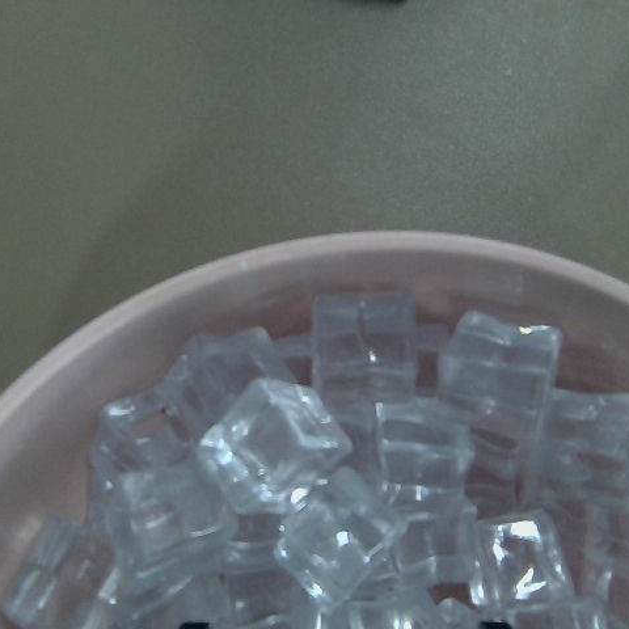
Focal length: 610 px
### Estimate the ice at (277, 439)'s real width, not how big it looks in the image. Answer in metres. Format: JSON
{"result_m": 0.030}

